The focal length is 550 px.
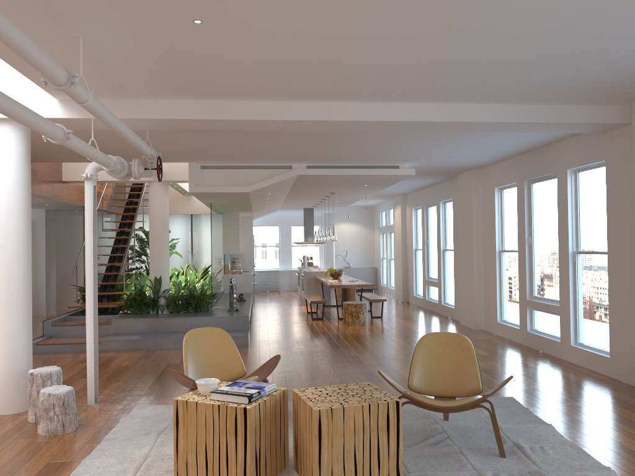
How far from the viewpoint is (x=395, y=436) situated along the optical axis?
328 centimetres

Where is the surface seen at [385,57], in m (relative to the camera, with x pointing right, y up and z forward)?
(0.49, 1.29, 3.94)

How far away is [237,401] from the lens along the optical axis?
329 centimetres

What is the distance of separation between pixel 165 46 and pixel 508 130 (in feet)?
11.9

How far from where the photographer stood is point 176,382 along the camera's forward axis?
596 centimetres

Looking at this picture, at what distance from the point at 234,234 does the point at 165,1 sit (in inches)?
397

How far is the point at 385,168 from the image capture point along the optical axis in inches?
330

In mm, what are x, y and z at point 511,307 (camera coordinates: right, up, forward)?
(2952, -1063, 8377)

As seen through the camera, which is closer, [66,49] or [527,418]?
[66,49]

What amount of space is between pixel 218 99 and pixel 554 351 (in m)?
5.17

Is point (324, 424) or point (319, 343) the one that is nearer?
point (324, 424)

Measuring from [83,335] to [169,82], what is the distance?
17.5 feet

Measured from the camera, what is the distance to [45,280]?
1201cm

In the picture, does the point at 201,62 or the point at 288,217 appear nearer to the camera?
the point at 201,62

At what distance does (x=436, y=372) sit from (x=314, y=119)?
2.50m

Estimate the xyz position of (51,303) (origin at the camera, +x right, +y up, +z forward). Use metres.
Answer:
(-5.97, -1.47, 12.34)

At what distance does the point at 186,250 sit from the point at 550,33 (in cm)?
1110

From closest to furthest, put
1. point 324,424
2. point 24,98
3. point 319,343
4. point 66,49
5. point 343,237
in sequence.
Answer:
point 324,424
point 66,49
point 24,98
point 319,343
point 343,237

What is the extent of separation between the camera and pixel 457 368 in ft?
14.0

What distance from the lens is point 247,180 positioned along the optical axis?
8.30m

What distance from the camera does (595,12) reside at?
10.6 feet

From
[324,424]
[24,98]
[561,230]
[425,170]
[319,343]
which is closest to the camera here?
[324,424]

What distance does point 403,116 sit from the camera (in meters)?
5.22
